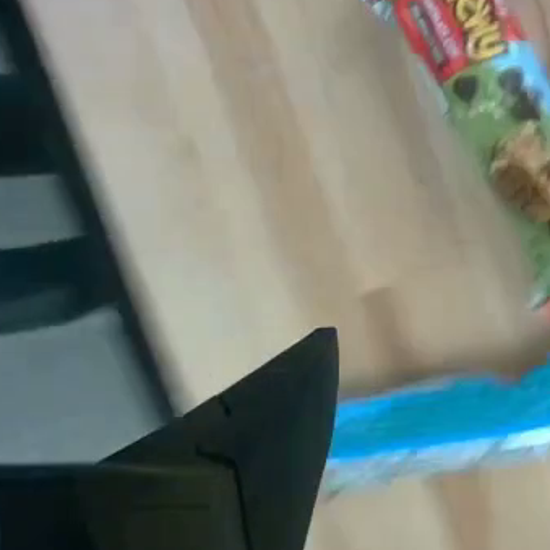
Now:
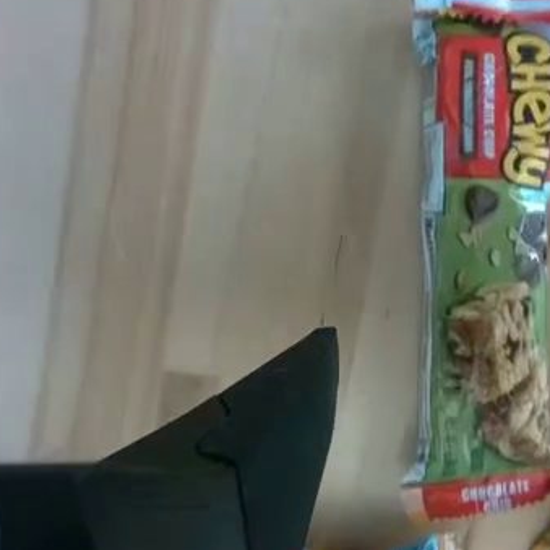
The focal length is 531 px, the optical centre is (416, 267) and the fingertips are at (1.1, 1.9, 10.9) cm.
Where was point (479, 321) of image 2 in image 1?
[509, 165]
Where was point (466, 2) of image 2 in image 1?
out of view
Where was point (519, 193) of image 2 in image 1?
[491, 64]
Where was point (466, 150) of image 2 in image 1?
[439, 61]
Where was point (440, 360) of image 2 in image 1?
[503, 199]
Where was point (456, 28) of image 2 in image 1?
out of view
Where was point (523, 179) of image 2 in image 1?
[487, 54]
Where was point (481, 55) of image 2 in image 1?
out of view
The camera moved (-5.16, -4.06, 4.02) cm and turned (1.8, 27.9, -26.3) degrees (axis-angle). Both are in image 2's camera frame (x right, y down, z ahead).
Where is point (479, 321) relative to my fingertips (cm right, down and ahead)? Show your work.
In image 1: (509, 165)
Lens distortion: small
With the camera's turn undone = (509, 165) rotated by (-1.8, -27.9, 26.3) degrees = (287, 173)
Shift in x = 287 - 479 = -192 px
Pixels from centre = 287 - 416 = -129 px
Depth = (focal length × move right - pixels from centre × move ahead) / shift = (531 × (-5.16) - (-129) × 4.02) / (-192) = (-2739.96 - (-518.58)) / (-192) = -2221.38 / (-192) = 11.6 cm
Right of the camera = (x - centre x) × depth / focal length = (479 - 416) × 11.6 / 531 = 1.4 cm
Down from the camera = (y - centre y) × depth / focal length = (321 - 267) × 11.6 / 531 = 1.2 cm
From the fingertips = (right, down, depth) - fingertips = (1.4, 1.2, 11.6) - (1.1, 1.9, 10.9) = (0.3, -0.7, 0.7) cm
Between the fingers? maybe
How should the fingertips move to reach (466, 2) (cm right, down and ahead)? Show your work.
In image 1: out of view, so can't triangulate
Estimated depth ≈ 11.0 cm
Right of the camera = (x - centre x) × depth / focal length = (466 - 416) × 11.0 / 531 = 1.0 cm
Down from the camera = (y - centre y) × depth / focal length = (2 - 267) × 11.0 / 531 = -5.5 cm
From the fingertips = (right, down, depth) - fingertips = (1.0, -5.5, 11.0) - (1.1, 1.9, 10.9) = (-0.1, -7.4, 0.1) cm
Between the fingers? no
